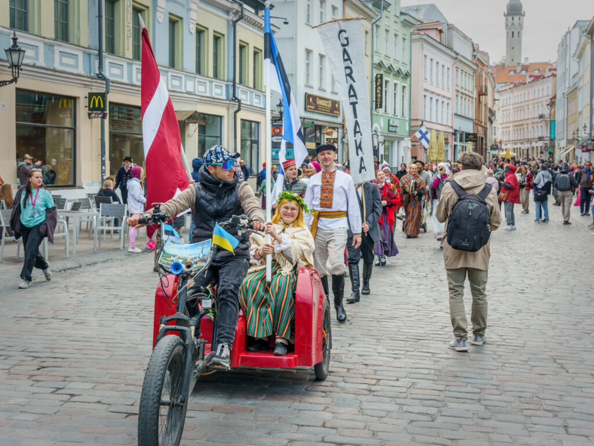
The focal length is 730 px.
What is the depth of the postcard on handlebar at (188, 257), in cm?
460.5
